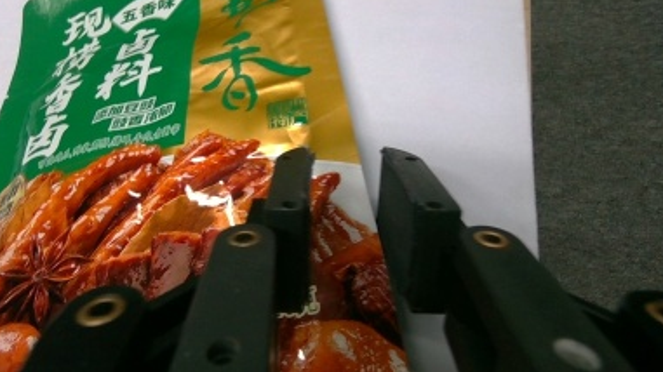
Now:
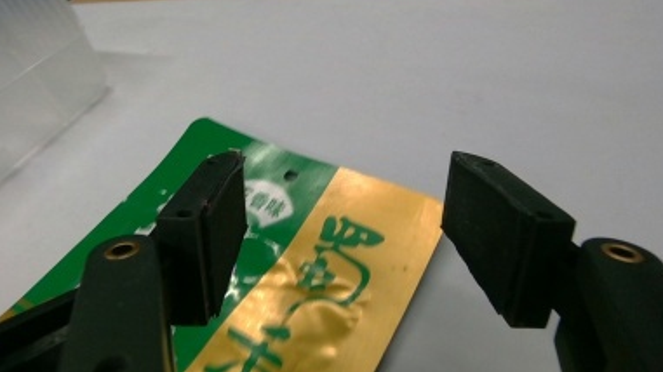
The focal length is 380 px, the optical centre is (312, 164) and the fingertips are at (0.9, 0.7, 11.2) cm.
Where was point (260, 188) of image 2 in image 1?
[141, 3]
